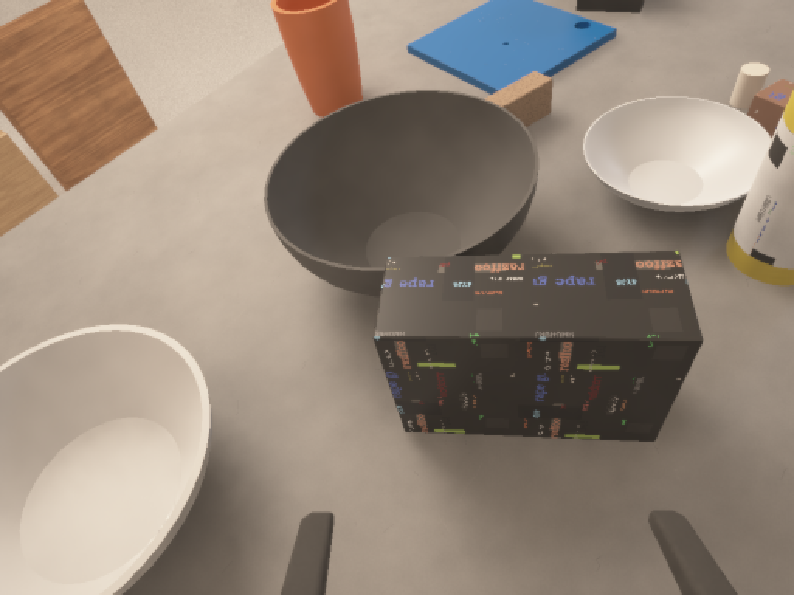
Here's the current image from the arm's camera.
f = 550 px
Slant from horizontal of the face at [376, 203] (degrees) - 36 degrees
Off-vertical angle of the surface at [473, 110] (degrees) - 7 degrees
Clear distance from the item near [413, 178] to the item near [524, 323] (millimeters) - 10 millimetres
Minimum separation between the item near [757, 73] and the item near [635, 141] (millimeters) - 51 millimetres
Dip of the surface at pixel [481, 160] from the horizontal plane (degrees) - 54 degrees
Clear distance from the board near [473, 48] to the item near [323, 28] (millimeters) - 73 millimetres
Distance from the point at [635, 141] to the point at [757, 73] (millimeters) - 103 millimetres
